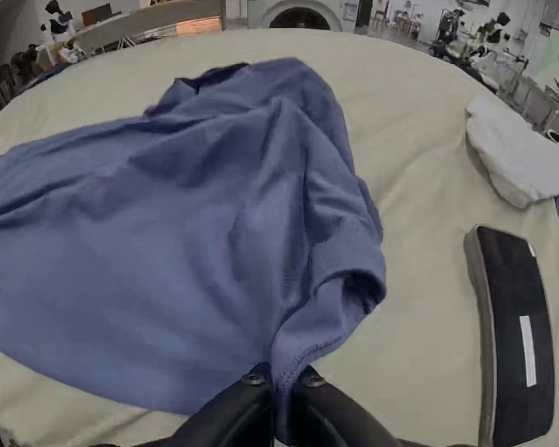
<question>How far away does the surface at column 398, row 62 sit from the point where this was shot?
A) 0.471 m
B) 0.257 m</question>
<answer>A</answer>
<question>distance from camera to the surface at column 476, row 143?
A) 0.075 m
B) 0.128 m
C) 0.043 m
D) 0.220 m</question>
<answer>D</answer>
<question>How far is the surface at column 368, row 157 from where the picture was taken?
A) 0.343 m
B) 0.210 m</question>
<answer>B</answer>
